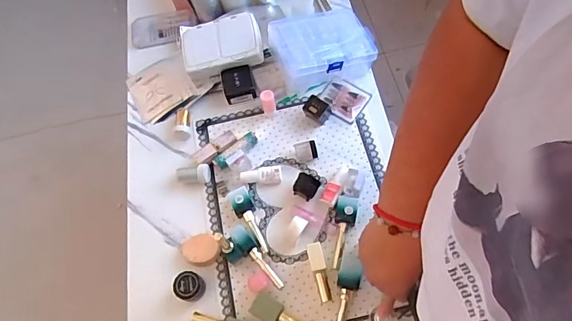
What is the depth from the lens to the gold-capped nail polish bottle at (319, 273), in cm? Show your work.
Edge pixels: (313, 243), (325, 303)
Physical span across the view ≈ 8.7 cm
Apparent span = √((325 − 313)² + (303 − 243)²) = 61 px
Focal length ≈ 430 px
Depth = focal length × physical span ÷ apparent span = 430 × 8.7 ÷ 61 = 61.3 cm
